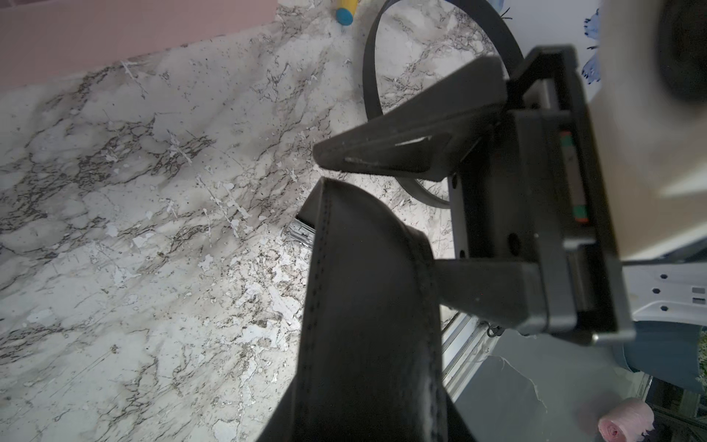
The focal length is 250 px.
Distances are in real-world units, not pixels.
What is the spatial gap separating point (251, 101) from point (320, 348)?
1.037 feet

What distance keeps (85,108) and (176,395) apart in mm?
273

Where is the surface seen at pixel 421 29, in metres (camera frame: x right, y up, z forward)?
(0.111, 0.316, 0.426)

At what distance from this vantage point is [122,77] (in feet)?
0.807

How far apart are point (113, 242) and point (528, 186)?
326 mm

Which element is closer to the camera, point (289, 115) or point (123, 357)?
point (123, 357)

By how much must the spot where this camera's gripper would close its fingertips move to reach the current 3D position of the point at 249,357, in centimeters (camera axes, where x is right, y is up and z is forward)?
(-11.9, -8.7, 18.0)

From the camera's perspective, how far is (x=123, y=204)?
239mm

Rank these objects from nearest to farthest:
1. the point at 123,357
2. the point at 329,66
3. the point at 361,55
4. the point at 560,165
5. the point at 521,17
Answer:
1. the point at 560,165
2. the point at 123,357
3. the point at 329,66
4. the point at 361,55
5. the point at 521,17

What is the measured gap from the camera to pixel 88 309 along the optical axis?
8.77 inches

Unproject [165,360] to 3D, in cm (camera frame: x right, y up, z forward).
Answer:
(-18.9, -12.5, 24.3)

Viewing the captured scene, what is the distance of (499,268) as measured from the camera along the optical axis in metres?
0.079

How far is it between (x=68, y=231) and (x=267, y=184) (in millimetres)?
176

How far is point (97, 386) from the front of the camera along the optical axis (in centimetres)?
22.1

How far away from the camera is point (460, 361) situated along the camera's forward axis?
15.74 inches

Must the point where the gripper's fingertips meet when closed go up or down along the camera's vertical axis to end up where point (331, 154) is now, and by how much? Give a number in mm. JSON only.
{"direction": "up", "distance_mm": 79}

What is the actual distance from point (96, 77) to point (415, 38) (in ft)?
1.398

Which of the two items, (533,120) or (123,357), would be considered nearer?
(533,120)

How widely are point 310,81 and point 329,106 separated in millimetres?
38

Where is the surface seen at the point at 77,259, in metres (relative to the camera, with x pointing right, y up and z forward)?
(-0.252, -0.029, 0.223)

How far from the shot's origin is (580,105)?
0.083 meters

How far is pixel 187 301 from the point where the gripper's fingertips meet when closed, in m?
0.238

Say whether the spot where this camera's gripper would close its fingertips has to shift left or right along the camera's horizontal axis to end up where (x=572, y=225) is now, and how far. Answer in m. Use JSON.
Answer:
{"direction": "right", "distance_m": 0.066}

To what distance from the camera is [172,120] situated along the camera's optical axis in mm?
262

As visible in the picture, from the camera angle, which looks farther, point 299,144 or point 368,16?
point 368,16

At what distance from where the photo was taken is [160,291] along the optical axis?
246 mm

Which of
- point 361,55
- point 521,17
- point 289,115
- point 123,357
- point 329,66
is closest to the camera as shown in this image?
point 123,357
